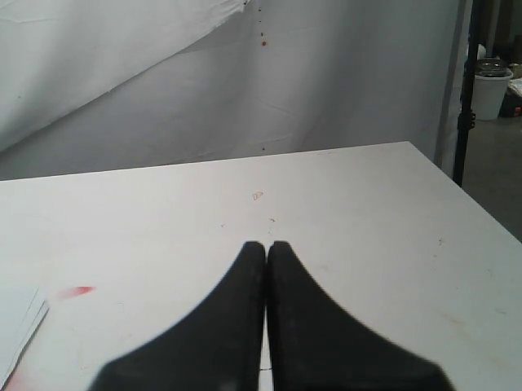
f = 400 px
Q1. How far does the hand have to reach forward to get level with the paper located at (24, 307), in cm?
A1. Approx. 22.4 cm

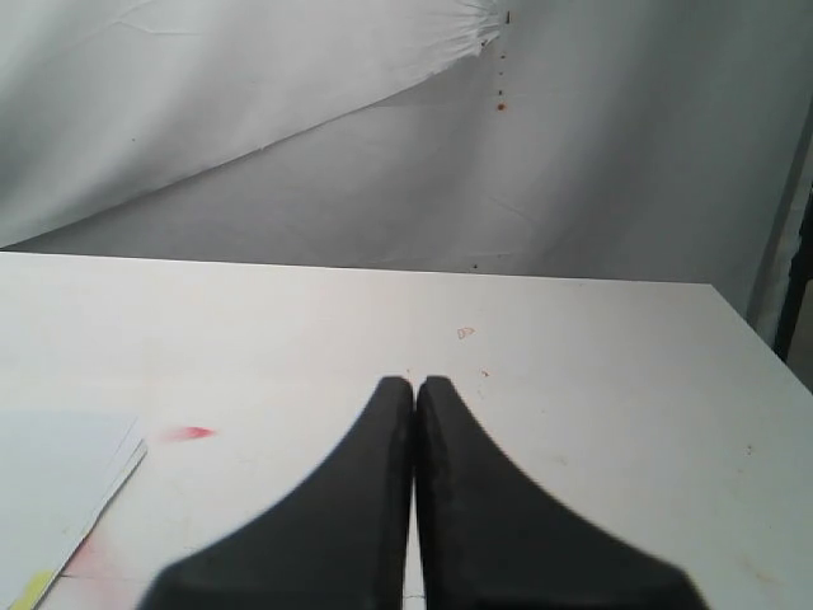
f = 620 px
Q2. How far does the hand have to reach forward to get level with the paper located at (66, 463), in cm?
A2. Approx. 23.3 cm

